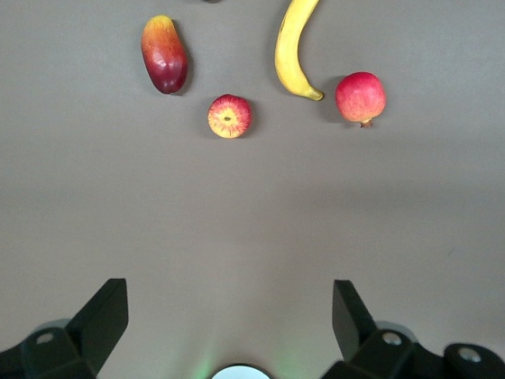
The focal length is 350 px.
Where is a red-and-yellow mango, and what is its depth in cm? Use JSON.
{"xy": [165, 54], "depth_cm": 54.0}
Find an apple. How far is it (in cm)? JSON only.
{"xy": [230, 116], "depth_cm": 54.7}
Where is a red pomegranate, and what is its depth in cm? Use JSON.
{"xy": [359, 97], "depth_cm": 52.3}
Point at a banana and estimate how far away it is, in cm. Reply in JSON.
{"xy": [291, 37], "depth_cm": 54.3}
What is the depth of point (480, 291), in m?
0.650
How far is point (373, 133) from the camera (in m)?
0.601
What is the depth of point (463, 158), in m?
0.600
